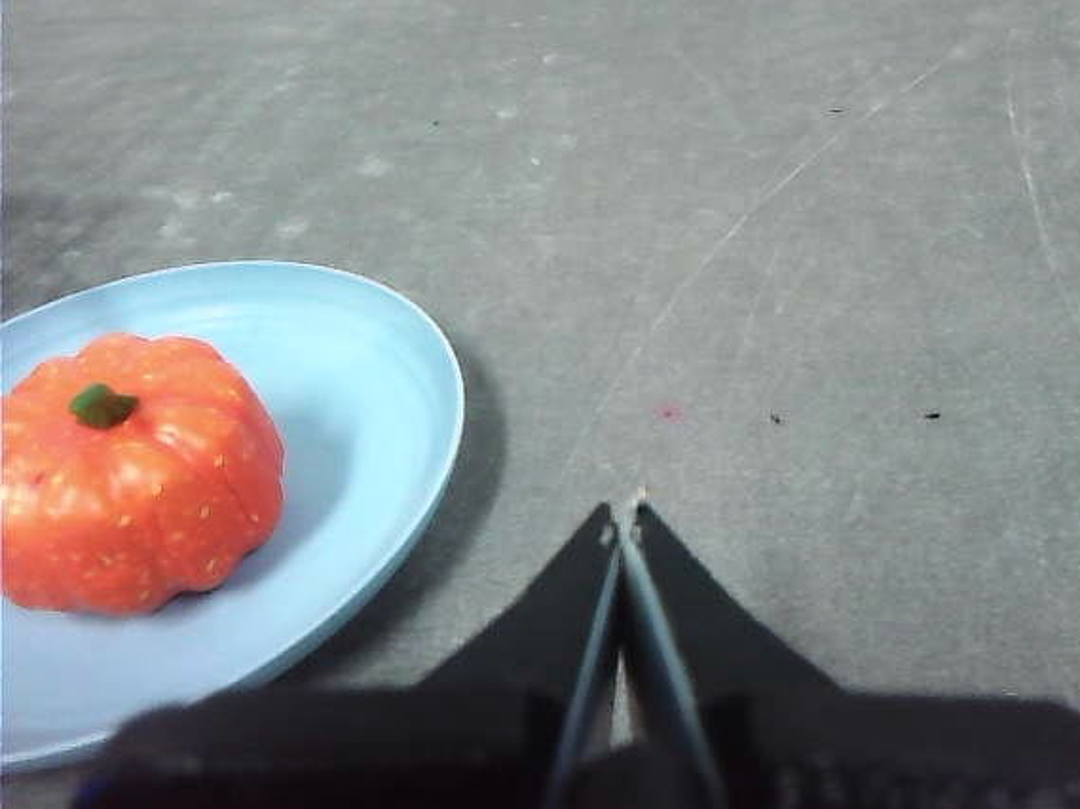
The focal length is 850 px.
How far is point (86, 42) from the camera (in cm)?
61.7
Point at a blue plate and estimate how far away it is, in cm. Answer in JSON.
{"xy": [352, 371], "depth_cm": 31.5}
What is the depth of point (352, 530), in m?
0.262
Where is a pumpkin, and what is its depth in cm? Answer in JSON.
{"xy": [141, 447], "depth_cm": 21.5}
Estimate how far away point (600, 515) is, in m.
0.119
